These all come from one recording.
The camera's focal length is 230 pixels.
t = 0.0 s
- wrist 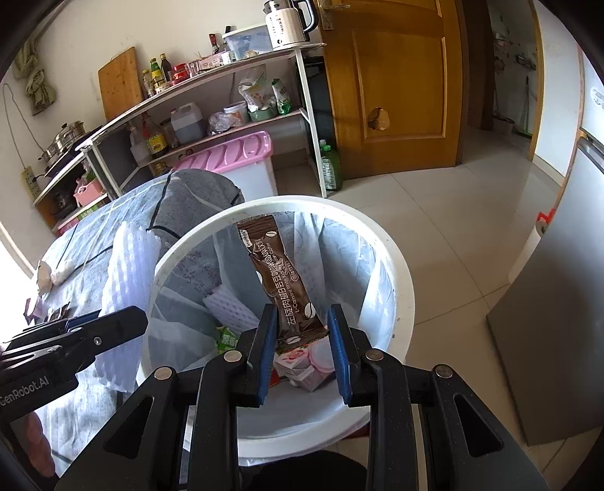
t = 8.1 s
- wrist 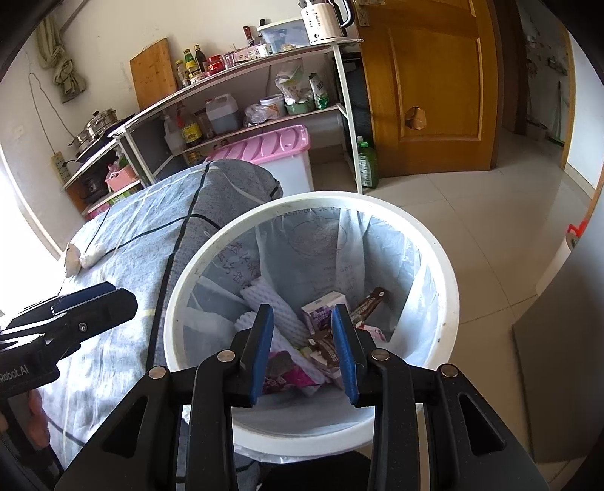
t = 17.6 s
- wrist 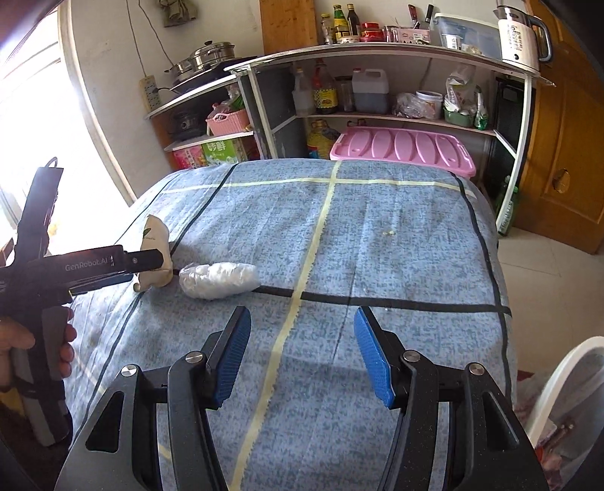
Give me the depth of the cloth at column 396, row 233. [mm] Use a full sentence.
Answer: Seen from the camera, the cloth at column 396, row 233 lies at a depth of 194 mm.
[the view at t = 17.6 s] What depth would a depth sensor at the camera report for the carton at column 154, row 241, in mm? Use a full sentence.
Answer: The image puts the carton at column 154, row 241 at a depth of 204 mm.
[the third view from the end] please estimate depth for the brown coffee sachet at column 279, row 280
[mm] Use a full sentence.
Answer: The z-distance from the camera to the brown coffee sachet at column 279, row 280 is 132 mm.
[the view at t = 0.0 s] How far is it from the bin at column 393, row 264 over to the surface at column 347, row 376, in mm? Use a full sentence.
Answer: The distance separating the bin at column 393, row 264 and the surface at column 347, row 376 is roughly 109 mm.
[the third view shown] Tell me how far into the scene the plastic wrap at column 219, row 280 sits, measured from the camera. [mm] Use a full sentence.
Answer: The distance from the camera to the plastic wrap at column 219, row 280 is 173 mm.
